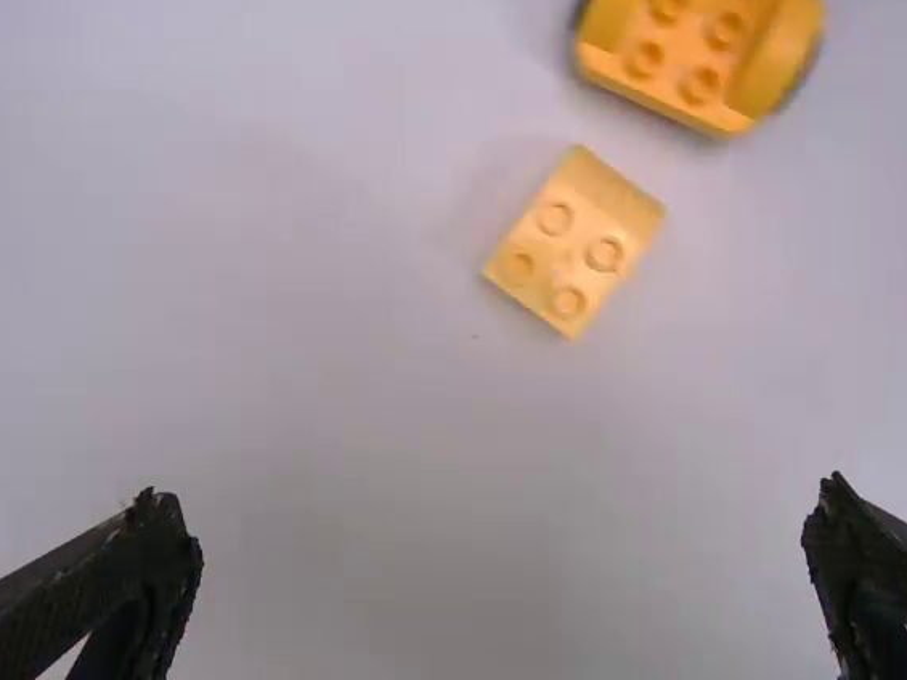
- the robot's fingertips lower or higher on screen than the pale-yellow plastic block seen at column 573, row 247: Lower
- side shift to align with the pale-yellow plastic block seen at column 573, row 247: 2.3 cm right
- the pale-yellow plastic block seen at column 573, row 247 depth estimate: 16.6 cm
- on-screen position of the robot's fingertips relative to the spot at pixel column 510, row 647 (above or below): Above
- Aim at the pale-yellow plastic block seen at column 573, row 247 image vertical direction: Up
